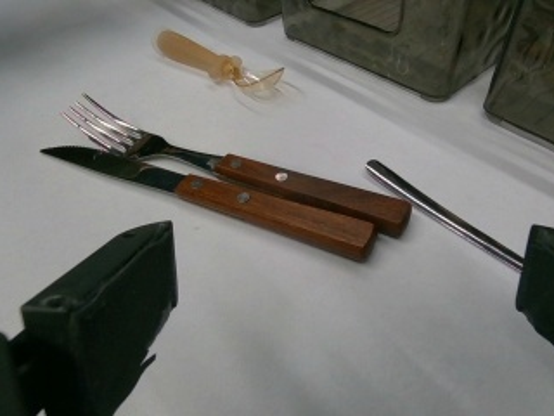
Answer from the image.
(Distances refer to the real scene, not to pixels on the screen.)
**Please determine how far apart the point at [497, 201] and the point at [463, 118] are.**
6.3cm

**Is the point at [546, 241] further away from the camera than the point at [463, 118]?**
no

**Can you tell if the point at [485, 234] is closer to the camera than the point at [212, 39]?**
yes

**Looking at this photo, what's the depth of the point at [497, 201]?**
16.3cm

**I'd like the distance from the camera to the point at [296, 299].**
14.7cm

**How far does the camera sit from the point at [326, 312]?**
14.1cm

**I'd like to know the distance between the point at [212, 39] and the point at [485, 234].**
26.3cm

